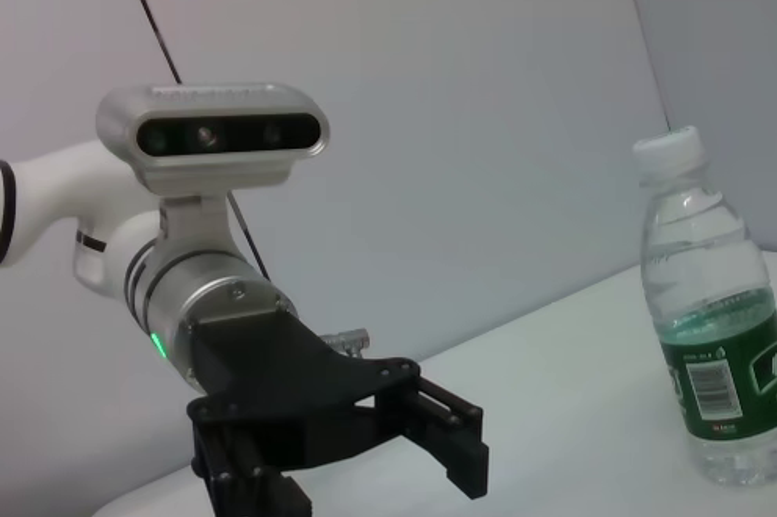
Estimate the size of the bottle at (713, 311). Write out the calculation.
Physical size: about 17.8 cm
Opposite edges: (664, 137), (763, 482)
Size in the image = sqrt((763 - 664)^2 + (482 - 137)^2) = 359 px
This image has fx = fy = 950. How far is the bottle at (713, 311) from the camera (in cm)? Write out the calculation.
Distance from the camera = focal length * physical size / size in the image = 950 * 17.8 / 359 = 47.1 cm
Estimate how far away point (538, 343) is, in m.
0.801
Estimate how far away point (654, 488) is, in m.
0.512
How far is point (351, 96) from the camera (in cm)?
80.6
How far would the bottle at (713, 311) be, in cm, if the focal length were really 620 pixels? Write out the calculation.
Distance from the camera = focal length * physical size / size in the image = 620 * 17.8 / 359 = 30.7 cm
